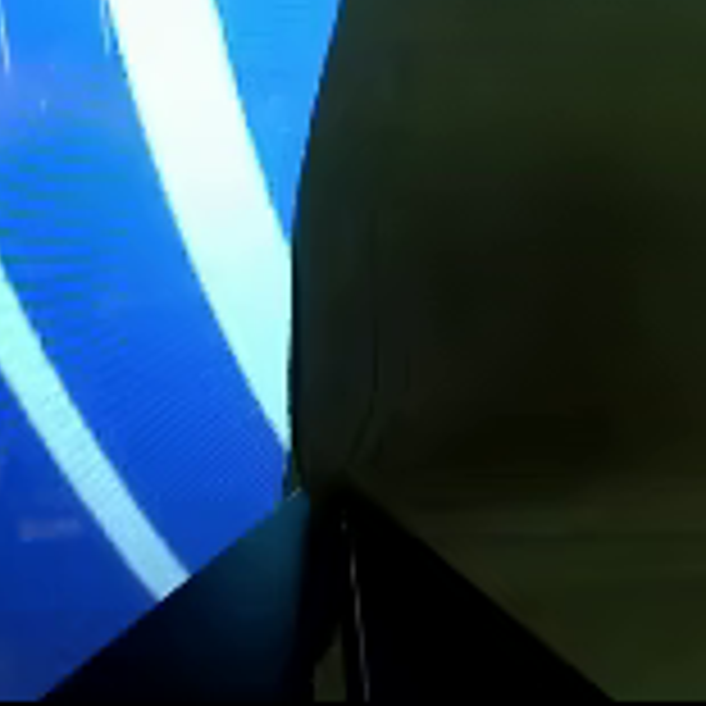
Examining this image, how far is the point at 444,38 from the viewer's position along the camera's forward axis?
0.737ft

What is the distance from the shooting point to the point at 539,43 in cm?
22.9

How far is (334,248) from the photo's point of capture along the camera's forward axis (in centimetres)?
23.7

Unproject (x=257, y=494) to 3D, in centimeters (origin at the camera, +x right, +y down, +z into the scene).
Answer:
(-2.3, 3.4, 26.2)

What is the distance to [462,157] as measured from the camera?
0.236 m

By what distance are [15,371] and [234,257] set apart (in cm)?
5.3

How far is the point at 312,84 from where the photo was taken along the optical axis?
0.221m

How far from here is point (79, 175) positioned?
0.219 meters

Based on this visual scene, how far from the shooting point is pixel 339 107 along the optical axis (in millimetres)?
225

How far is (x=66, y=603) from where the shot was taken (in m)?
0.264

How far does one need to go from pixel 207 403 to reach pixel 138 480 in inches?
0.99

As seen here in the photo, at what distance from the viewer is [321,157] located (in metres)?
0.229

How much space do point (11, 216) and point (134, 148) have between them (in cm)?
2.9

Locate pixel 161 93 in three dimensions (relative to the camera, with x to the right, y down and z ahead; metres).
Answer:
(-0.038, -0.052, 0.215)

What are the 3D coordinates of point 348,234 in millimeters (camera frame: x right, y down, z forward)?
(-1, -26, 237)

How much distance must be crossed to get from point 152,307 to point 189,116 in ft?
0.139

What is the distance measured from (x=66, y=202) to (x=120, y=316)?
28 mm

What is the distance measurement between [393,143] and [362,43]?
0.022 meters
